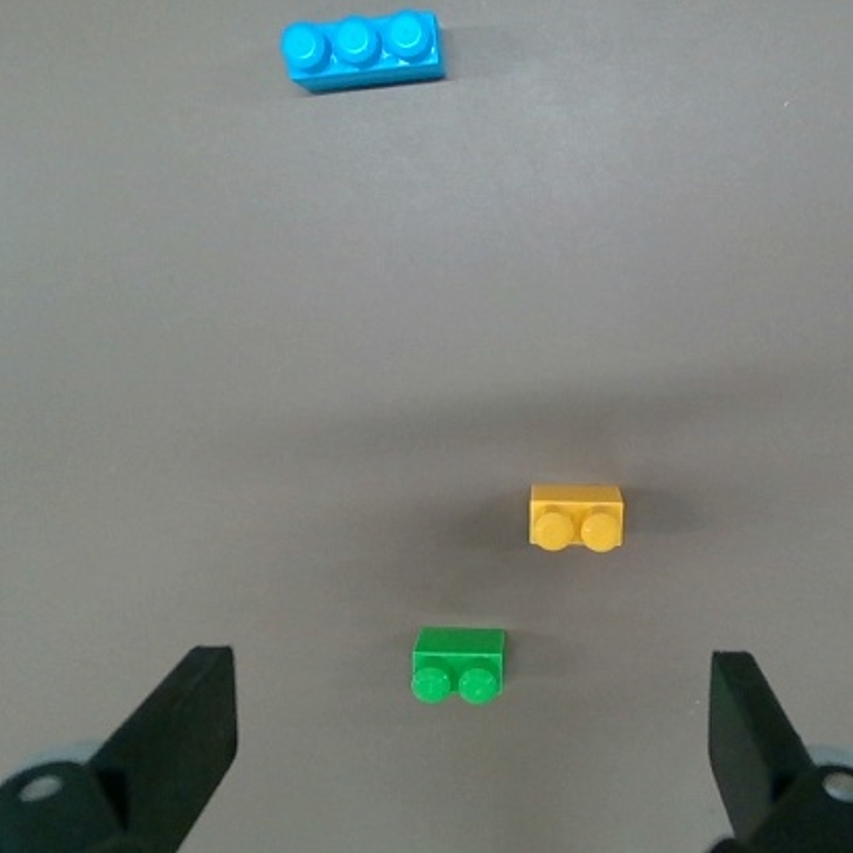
Does a 0.09 meters opening suffice to grasp the yellow block at pixel <578, 517> across its width? Return a boolean.
Answer: true
how long is the yellow block at pixel <578, 517> actually, not in the image
(Unit: m) Round it. Reply in plain English.
Answer: I'd say 0.06 meters.
What's the depth to the yellow block at pixel <578, 517>? (Unit: m) Round it. Reply in plain English.
Answer: I'd say 0.54 meters.
